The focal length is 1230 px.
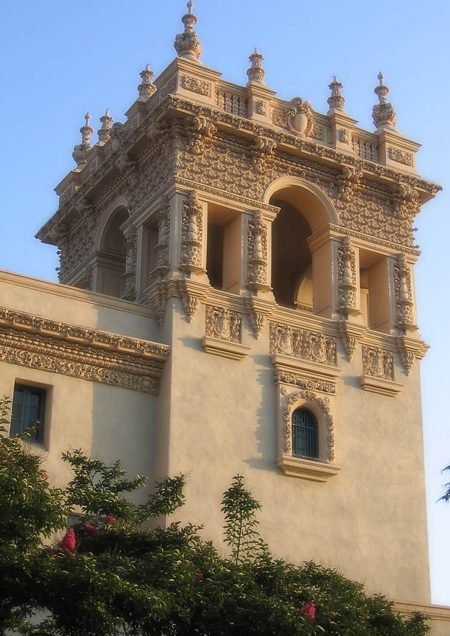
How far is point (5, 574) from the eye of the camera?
16.5 metres

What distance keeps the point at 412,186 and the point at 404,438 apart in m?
6.25

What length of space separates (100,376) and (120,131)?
7.03 metres

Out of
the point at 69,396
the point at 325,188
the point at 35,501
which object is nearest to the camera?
the point at 35,501

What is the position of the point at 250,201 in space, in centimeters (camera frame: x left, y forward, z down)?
(-56, 2707, -257)

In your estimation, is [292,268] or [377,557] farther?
[292,268]

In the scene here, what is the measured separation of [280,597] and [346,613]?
1.40m

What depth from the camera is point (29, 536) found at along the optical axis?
660 inches

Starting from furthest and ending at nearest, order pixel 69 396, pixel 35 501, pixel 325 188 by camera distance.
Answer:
pixel 325 188, pixel 69 396, pixel 35 501

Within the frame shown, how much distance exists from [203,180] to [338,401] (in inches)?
219

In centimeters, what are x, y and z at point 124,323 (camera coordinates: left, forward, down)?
(204, 2496, 10)

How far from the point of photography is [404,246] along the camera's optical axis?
2927 centimetres

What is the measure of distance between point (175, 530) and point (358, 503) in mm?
7646

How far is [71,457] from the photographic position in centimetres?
2001

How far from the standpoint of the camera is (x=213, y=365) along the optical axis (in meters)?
25.1

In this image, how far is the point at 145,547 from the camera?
18693 mm

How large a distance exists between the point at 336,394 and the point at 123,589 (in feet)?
34.6

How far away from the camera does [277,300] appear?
3231cm

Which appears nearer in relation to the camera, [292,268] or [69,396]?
[69,396]

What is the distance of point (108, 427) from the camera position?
2398cm

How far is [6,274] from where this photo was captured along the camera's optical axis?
2392 centimetres

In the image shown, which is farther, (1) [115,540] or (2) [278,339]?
(2) [278,339]

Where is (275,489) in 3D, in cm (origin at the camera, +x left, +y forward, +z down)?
(-101, 2477, 345)
